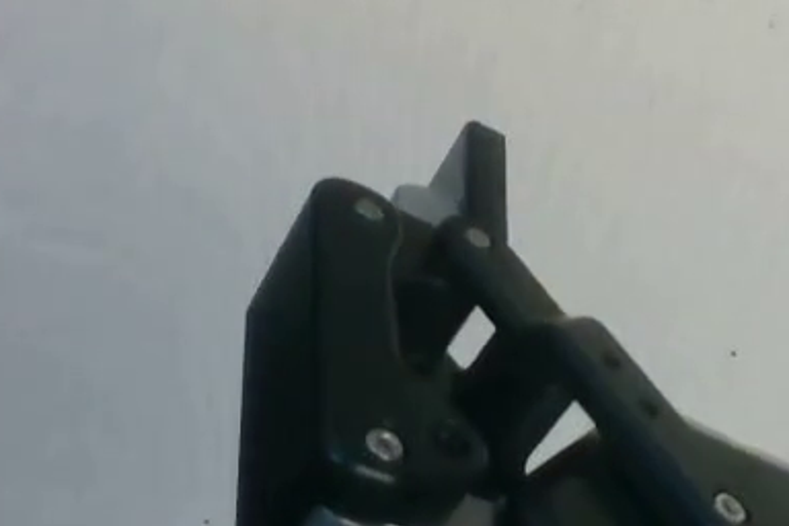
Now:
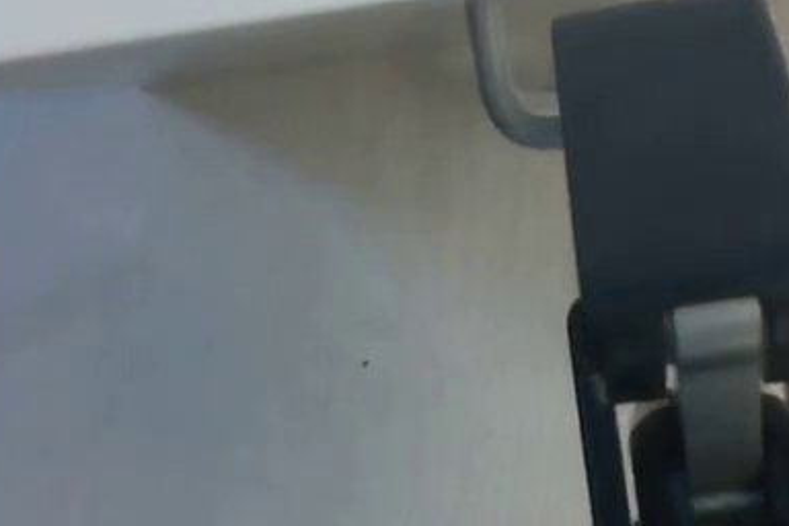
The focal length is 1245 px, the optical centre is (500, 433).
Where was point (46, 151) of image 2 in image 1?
out of view
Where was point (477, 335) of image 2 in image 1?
out of view
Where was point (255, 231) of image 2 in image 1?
out of view
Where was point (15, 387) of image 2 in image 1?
out of view
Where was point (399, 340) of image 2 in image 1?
out of view
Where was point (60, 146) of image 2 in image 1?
out of view
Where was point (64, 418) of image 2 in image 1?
out of view
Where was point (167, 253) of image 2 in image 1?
out of view
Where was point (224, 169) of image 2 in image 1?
out of view
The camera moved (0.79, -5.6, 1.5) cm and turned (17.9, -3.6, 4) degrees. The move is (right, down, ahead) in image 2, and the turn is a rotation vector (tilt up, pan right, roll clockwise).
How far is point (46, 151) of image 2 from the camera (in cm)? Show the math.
In image 1: out of view, so can't triangulate
Depth ≈ 51.5 cm
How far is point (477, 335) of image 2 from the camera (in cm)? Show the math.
In image 1: out of view, so can't triangulate
Depth ≈ 53.5 cm
